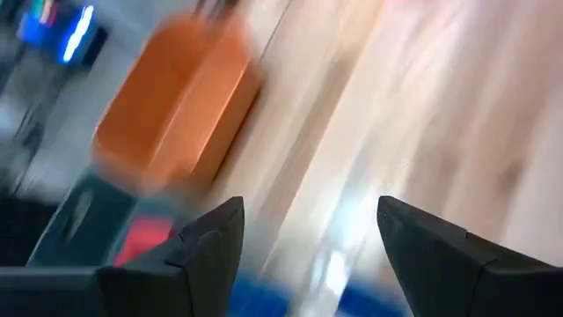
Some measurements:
**Question:** For the log: distance between point (464, 76) and point (447, 34)? (Unit: cm) Just the number.
**Answer:** 5.3

**Question:** Point (514, 185) vs point (447, 34): is the first one nearer the camera?
**Answer:** Yep

**Question:** Checking: how far is point (120, 176) from my camera right now? (Unit: cm) Just the number.
**Answer:** 29.7

**Question:** what is distance between point (475, 33) and point (315, 251)
(Unit: cm) Just the number.
**Answer:** 26.7

